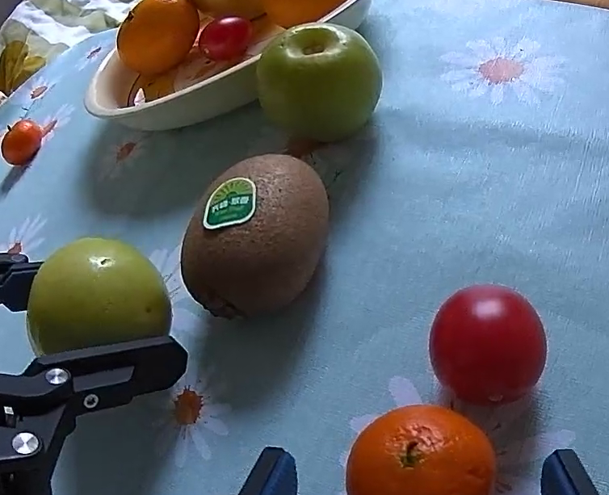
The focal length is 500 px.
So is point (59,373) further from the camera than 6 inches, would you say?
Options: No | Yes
No
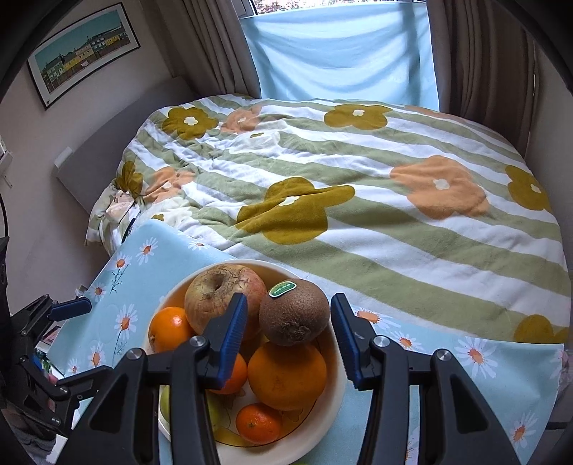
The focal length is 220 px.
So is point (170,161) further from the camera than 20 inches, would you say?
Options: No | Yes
Yes
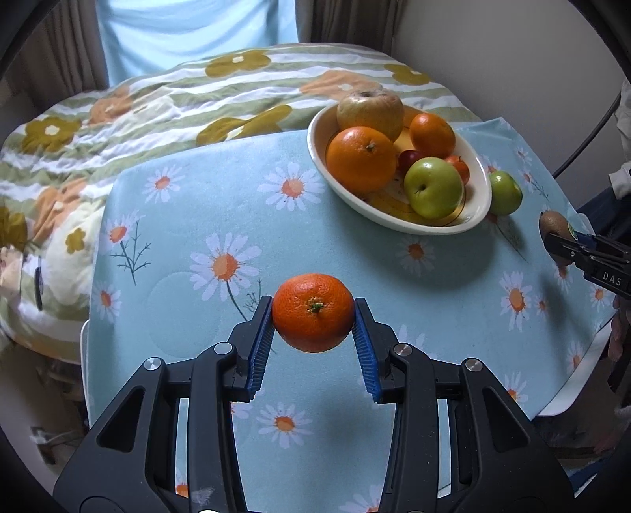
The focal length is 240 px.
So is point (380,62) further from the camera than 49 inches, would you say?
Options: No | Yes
No
